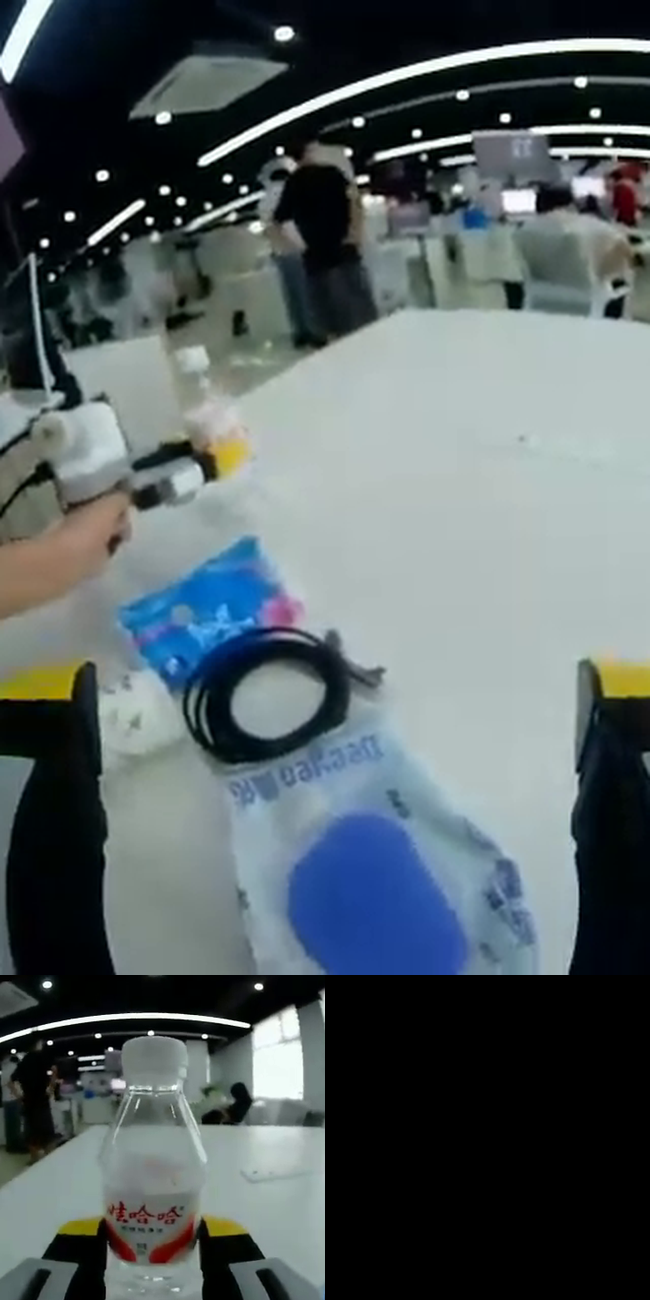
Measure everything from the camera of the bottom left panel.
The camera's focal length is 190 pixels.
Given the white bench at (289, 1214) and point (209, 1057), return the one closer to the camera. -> The white bench at (289, 1214)
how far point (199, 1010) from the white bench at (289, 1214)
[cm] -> Approximately 444.7 centimetres
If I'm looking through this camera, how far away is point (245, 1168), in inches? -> Approximately 14.8 inches
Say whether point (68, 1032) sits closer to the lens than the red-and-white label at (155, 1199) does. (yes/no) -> No
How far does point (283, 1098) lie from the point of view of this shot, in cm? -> Approximately 306.9 centimetres
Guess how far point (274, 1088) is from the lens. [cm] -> Approximately 331.3 centimetres
